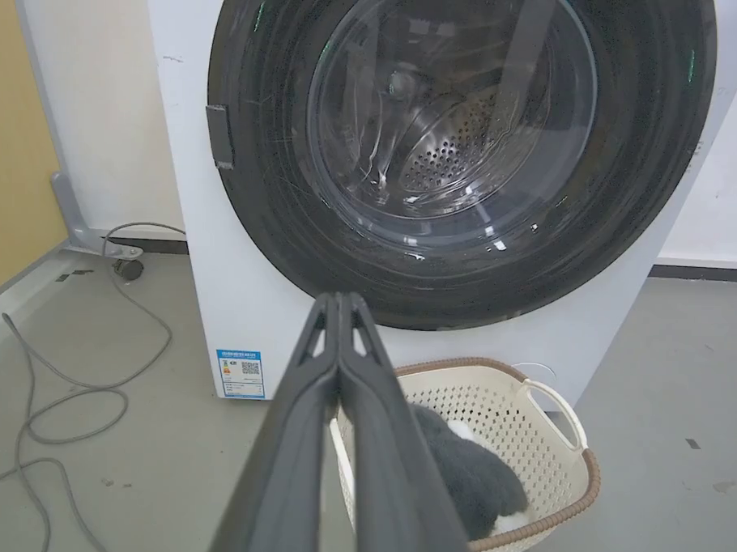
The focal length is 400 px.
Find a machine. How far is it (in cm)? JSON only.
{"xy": [439, 152], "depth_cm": 48.6}
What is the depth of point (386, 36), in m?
0.407
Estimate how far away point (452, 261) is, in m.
0.495
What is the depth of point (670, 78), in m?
0.354
